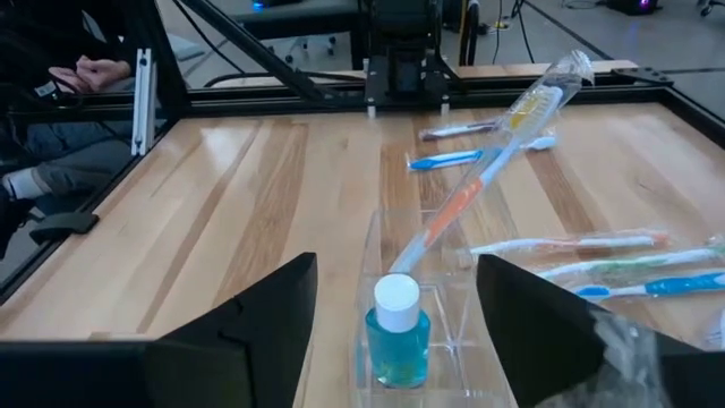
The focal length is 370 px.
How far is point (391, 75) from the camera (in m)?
0.525
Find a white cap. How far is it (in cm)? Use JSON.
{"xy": [397, 287], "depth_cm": 18.1}
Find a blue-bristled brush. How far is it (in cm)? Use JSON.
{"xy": [671, 287], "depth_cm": 27.6}
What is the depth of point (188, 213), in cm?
38.6
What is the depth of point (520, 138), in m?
0.200
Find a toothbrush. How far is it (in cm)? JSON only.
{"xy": [459, 158], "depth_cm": 43.1}
